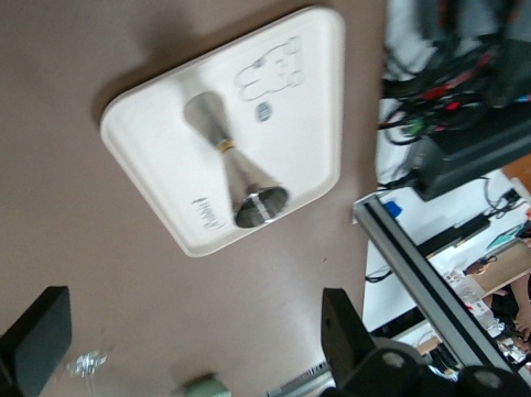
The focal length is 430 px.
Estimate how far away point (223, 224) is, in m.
0.546
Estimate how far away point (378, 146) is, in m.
0.571
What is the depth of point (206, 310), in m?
0.753
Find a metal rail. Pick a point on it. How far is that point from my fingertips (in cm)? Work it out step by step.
Where the fingertips would meet: pixel (195, 313), depth ≈ 16.4 cm
Metal rail: pixel (418, 256), depth ≈ 61.2 cm
Forward = object depth − fingertip depth = 61.2 − 16.4 = 44.8 cm
Right of the fingertips ≈ 29.2 cm
Down from the fingertips ≈ 8.9 cm
Distance = √(forward² + right² + down²) = √(44.8² + 29.2² + 8.9²) = 54.2 cm
